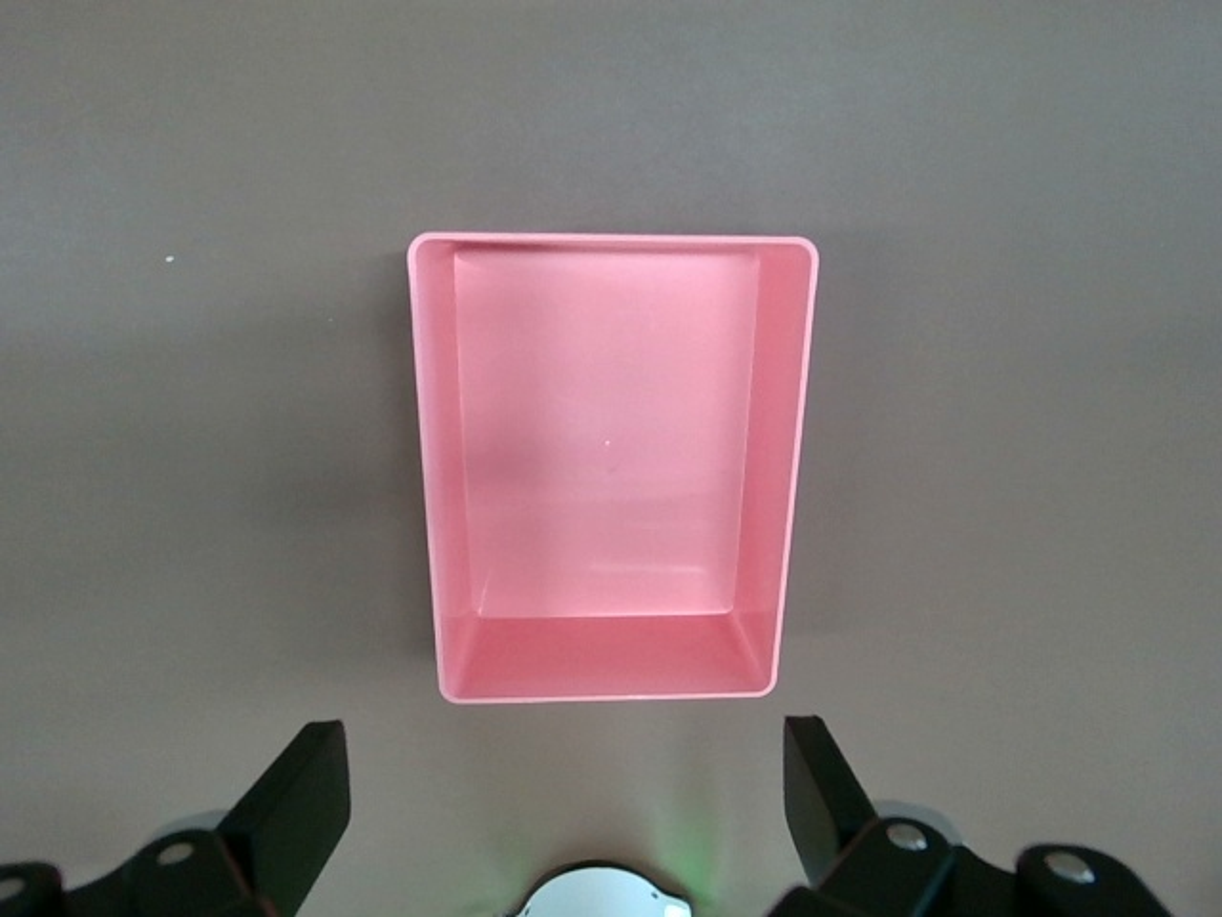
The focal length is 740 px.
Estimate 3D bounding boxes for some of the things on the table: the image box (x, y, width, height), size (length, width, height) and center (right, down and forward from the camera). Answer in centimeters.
pink plastic tray: [409, 233, 408, 468], [32.0, 25.4, 8.6], [0.3, 0.8, 53.5] cm

